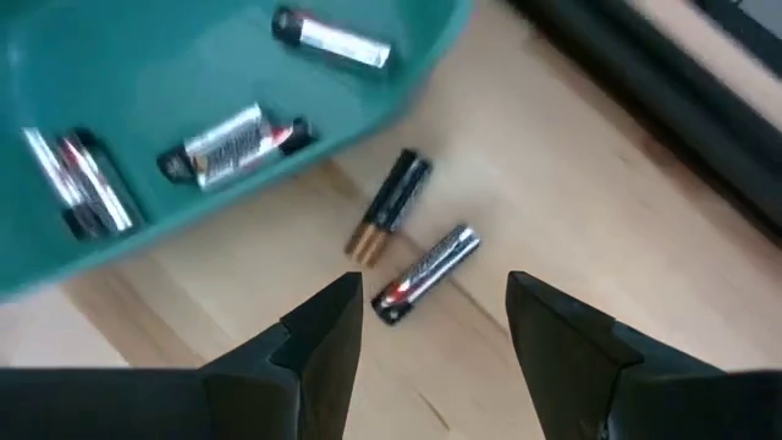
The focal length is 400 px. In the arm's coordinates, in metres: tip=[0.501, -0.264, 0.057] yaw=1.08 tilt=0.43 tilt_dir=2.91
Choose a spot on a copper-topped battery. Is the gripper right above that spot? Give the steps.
Copper-topped battery: at (384, 215)
Going straight down, the gripper lands at: (437, 276)
Error right in the image: about -0.020 m
Error up in the image: about 0.023 m
Image right, in the arm's axes = (cos(yaw), sin(yaw)) = (cos(1.08), sin(1.08)) = (0.471, 0.882)
Image up, in the arm's axes = (-sin(yaw), cos(yaw)) = (-0.882, 0.471)
Move = error right * image right + error up * image up = -0.020 * (0.471, 0.882) + 0.023 * (-0.882, 0.471) = (-0.030, -0.007) m
Goal = tip + move = (0.501, -0.264) + (-0.030, -0.007) = (0.471, -0.271) m
Length of the move = sqrt((-0.030)^2 + (-0.007)^2) = 0.031 m
Lined up (within 0.02 m)? 0.031 >= 0.02, so no
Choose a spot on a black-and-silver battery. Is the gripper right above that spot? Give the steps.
Black-and-silver battery: at (408, 287)
Going straight down, the gripper lands at: (437, 276)
Error right in the image: about -0.010 m
Error up in the image: about -0.004 m
Image right, in the arm's axes = (cos(yaw), sin(yaw)) = (cos(1.08), sin(1.08)) = (0.471, 0.882)
Image up, in the arm's axes = (-sin(yaw), cos(yaw)) = (-0.882, 0.471)
Move = error right * image right + error up * image up = -0.010 * (0.471, 0.882) + (-0.004) * (-0.882, 0.471) = (-0.001, -0.011) m
Goal = tip + move = (0.501, -0.264) + (-0.001, -0.011) = (0.500, -0.275) m
Length of the move = sqrt((-0.001)^2 + (-0.011)^2) = 0.011 m
Lined up (within 0.02 m)? 0.011 < 0.02, so yes
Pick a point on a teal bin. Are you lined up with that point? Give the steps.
Teal bin: at (139, 69)
Going straight down, the gripper lands at: (437, 276)
Error right in the image: about -0.129 m
Error up in the image: about 0.089 m
Image right, in the arm's axes = (cos(yaw), sin(yaw)) = (cos(1.08), sin(1.08)) = (0.471, 0.882)
Image up, in the arm's axes = (-sin(yaw), cos(yaw)) = (-0.882, 0.471)
Move = error right * image right + error up * image up = -0.129 * (0.471, 0.882) + 0.089 * (-0.882, 0.471) = (-0.139, -0.072) m
Goal = tip + move = (0.501, -0.264) + (-0.139, -0.072) = (0.362, -0.336) m
Length of the move = sqrt((-0.139)^2 + (-0.072)^2) = 0.157 m
Lined up (within 0.02 m)? 0.157 >= 0.02, so no
